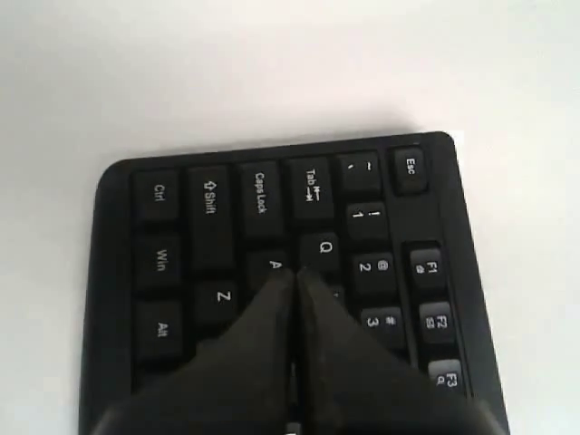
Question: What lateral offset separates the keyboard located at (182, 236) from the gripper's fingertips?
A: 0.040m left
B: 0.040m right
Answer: A

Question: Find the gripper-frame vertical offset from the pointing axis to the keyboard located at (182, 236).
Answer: 0.004m up

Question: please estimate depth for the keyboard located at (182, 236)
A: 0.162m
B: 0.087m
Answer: A

